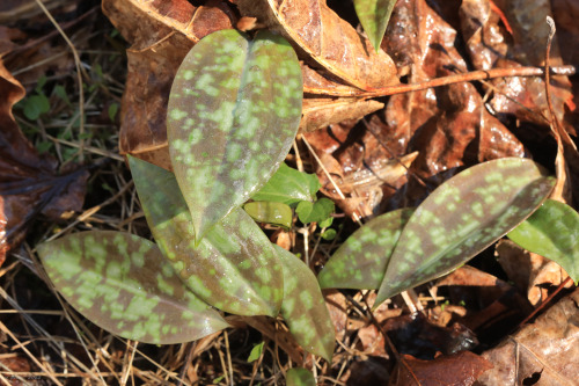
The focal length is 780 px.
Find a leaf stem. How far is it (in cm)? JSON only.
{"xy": [469, 78], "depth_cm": 31.1}
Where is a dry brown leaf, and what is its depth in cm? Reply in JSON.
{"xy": [334, 111], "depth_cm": 29.8}
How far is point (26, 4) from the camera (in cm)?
35.0
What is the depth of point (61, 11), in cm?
35.1
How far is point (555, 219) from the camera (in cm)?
29.4
